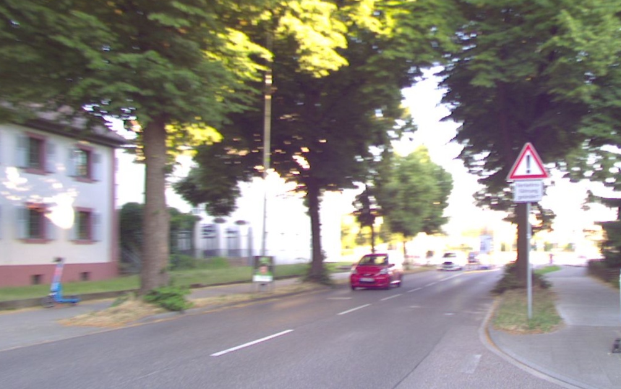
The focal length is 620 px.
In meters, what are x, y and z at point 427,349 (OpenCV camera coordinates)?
(1.91, 2.45, 9.74)

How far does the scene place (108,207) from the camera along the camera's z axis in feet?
110

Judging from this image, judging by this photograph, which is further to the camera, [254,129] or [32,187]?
[32,187]

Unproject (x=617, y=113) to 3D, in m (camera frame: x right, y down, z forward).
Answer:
(8.86, -2.29, 17.13)

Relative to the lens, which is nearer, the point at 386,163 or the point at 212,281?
the point at 212,281

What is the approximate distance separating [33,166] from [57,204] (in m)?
1.95

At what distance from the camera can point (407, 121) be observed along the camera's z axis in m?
35.4

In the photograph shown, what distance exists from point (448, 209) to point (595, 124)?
3836 centimetres

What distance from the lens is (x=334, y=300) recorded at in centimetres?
1943

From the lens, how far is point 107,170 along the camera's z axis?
110ft

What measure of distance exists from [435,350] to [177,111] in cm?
825

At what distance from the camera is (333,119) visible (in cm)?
2887

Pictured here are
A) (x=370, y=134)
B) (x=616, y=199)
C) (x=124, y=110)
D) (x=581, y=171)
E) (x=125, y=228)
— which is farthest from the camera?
(x=616, y=199)

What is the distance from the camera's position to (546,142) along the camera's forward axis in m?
19.4

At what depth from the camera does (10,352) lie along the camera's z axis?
32.7 ft

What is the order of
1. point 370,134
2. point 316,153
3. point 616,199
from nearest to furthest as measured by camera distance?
point 316,153 → point 370,134 → point 616,199

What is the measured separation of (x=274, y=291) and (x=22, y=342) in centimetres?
1178

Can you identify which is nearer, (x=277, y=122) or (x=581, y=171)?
(x=277, y=122)

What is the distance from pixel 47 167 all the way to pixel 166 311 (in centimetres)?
1804

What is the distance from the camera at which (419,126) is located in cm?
3488

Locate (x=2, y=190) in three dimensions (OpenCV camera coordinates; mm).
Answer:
(-12557, -94, 27119)

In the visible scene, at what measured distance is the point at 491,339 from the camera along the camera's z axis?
10.7m

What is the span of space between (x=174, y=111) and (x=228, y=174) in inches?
409
